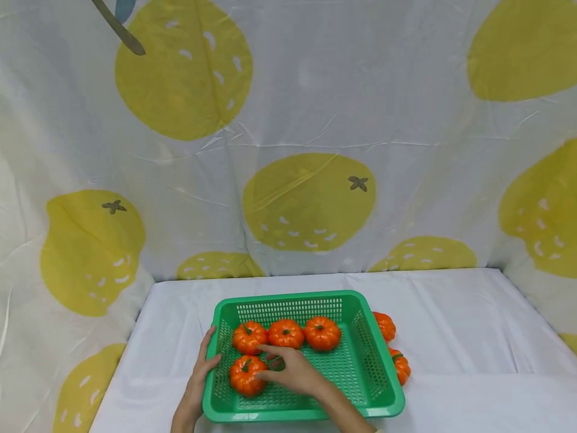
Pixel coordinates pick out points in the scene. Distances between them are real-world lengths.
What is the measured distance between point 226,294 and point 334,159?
1.624 feet

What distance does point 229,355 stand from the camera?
24.26 inches

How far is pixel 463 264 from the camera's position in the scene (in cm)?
82.9

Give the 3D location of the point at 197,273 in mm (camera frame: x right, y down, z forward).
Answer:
(-278, 193, 832)

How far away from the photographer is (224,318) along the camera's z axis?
0.639 metres

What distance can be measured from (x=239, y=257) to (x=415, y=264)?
1.622ft

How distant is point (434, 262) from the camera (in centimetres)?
82.7

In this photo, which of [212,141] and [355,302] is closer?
[212,141]

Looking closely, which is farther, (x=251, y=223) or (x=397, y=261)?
(x=397, y=261)

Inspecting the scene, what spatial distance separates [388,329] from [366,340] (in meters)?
0.058

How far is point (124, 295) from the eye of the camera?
70.0 cm

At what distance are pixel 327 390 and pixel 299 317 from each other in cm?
24.8

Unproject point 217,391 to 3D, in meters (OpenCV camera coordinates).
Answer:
(-0.134, 0.368, 0.519)

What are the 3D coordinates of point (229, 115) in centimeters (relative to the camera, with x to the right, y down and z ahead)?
(-11.6, -22.1, 54.1)

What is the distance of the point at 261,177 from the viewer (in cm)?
62.4

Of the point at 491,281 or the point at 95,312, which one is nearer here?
the point at 95,312

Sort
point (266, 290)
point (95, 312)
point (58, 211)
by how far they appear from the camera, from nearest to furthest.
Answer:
point (58, 211), point (95, 312), point (266, 290)

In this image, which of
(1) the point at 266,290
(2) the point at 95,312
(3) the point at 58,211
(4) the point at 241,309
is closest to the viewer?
(3) the point at 58,211

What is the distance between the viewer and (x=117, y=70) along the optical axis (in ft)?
1.501

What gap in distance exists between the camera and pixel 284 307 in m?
0.740

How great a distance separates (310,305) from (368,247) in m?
0.231

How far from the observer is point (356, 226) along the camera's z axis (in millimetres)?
742

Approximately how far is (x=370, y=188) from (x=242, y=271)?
0.440 meters
